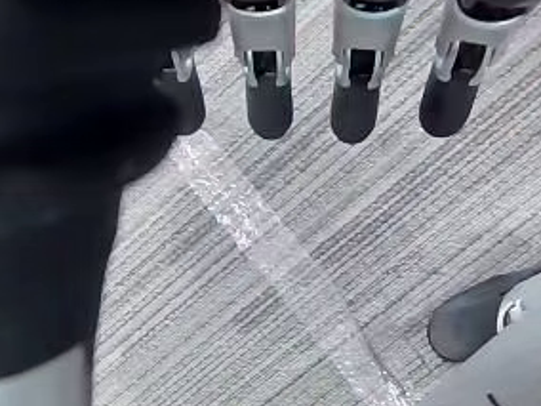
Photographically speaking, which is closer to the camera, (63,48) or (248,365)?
(63,48)

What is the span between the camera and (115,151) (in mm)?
61

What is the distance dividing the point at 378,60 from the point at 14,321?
13.4cm

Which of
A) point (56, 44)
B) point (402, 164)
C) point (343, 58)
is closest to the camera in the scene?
point (56, 44)

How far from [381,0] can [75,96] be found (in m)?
0.09

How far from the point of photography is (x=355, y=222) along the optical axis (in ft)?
2.00

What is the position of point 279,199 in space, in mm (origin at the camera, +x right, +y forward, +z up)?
(8, 635, 4)

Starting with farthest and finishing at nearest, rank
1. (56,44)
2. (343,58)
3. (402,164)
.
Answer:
1. (402,164)
2. (343,58)
3. (56,44)

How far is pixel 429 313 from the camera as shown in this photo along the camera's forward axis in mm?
576

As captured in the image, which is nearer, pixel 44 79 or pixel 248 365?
pixel 44 79

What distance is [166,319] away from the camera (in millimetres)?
653

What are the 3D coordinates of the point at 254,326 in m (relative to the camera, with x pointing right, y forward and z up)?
(-0.019, 0.626, -0.136)

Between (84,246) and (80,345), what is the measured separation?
0.01 meters

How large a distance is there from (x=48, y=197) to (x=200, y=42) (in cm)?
2.5

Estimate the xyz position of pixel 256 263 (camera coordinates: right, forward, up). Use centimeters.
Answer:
(-1.7, 63.3, -6.8)

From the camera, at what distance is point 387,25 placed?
0.15 metres

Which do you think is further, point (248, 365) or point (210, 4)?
point (248, 365)

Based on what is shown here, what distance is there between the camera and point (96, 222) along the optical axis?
63 millimetres

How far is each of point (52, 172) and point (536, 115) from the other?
58.8 centimetres

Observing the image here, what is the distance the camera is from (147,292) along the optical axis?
0.66 metres

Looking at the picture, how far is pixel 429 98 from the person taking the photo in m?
0.18

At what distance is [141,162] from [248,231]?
57.6 cm

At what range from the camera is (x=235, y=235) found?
2.107 ft
